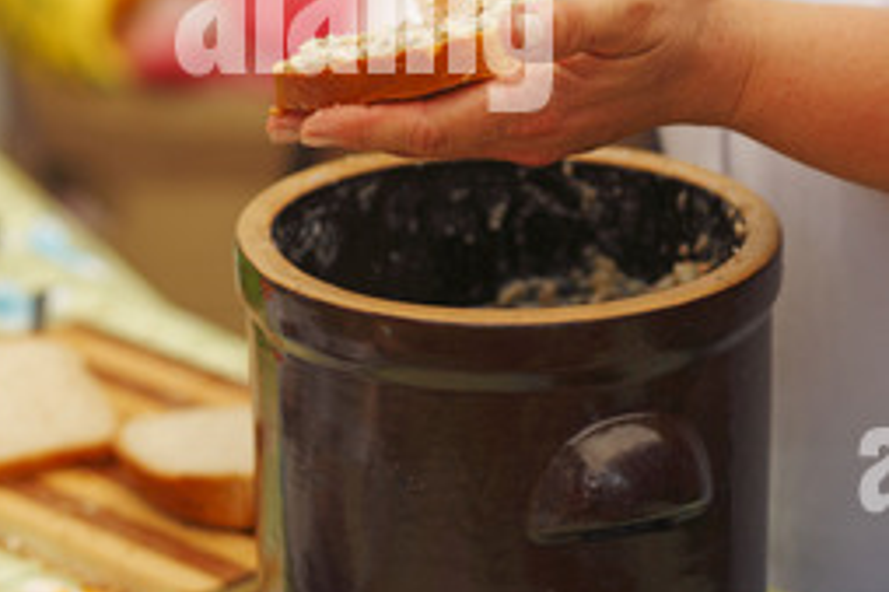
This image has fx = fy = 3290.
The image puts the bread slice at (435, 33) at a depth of 1.3 m.
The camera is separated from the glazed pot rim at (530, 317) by 1.2 m.
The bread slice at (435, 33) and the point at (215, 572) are 0.3 m apart.
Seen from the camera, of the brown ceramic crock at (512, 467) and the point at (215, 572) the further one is the point at (215, 572).
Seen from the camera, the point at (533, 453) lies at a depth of 1.2 m.
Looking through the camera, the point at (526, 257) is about 1.4 m away.
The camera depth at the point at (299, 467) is 1.3 m.
